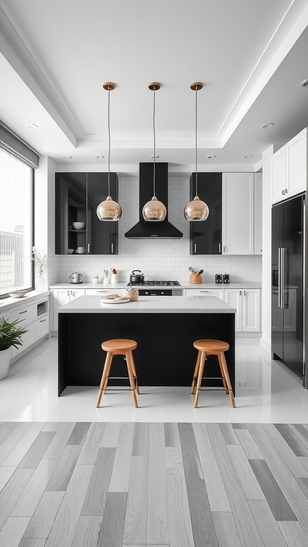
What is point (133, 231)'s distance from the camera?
5586mm

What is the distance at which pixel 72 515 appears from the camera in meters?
1.69

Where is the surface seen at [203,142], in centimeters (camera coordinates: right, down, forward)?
(71, -187, 496)

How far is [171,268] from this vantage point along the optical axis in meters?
6.26

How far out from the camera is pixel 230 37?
2818 millimetres

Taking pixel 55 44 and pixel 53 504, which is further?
pixel 55 44

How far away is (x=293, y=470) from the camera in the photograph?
2072 millimetres

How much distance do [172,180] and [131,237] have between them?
1.43 m

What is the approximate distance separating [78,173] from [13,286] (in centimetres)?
221

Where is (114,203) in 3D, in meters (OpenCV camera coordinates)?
(-0.40, -0.71, 3.52)

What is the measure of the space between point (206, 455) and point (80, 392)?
1529mm

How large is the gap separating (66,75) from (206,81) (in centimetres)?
139

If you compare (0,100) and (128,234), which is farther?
(128,234)

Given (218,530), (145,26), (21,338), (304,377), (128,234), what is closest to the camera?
(218,530)

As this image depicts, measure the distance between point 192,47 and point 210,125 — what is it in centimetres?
171

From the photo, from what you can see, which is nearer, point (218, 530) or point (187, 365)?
point (218, 530)

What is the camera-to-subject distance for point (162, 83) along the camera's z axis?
11.6 ft

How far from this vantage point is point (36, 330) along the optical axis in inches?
193

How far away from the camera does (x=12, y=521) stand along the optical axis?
1654 mm

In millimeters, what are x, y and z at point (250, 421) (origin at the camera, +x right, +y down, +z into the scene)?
(758, 1161, 2730)

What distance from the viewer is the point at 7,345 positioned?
12.1 ft

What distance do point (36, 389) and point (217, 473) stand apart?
2.07 meters

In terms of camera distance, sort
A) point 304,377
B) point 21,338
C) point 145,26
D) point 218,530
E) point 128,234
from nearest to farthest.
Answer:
point 218,530 < point 145,26 < point 304,377 < point 21,338 < point 128,234
